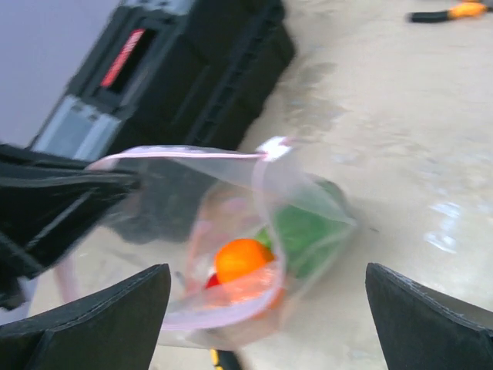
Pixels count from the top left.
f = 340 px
What's the grasp width for the orange fruit at (243,256)? I need it in centimeters. Leave out the unit.
3.7
Guess the length of the orange fruit at (243,256). I need it in centimeters. Leave out the unit.
5.5
distance camera the orange fruit at (243,256)
I need it in centimeters. Leave out the unit.
33.2
